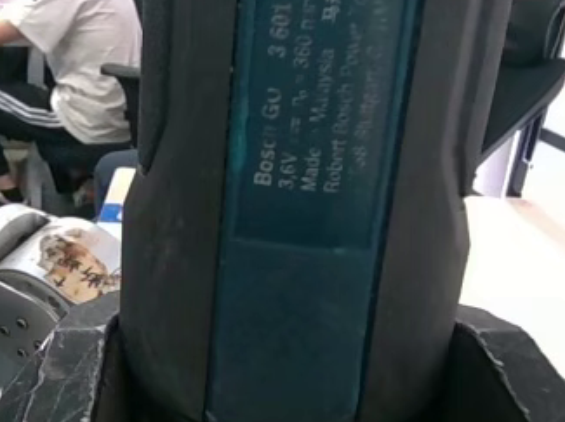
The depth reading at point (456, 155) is 66 mm.
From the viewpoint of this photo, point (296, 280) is 64 mm away.
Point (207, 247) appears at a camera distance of 64 mm.
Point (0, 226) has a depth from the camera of 262 mm.
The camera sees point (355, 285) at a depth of 65 mm.
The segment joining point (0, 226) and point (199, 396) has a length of 218 mm.
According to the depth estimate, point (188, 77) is 63 mm from the camera.
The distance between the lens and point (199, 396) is 69 mm.
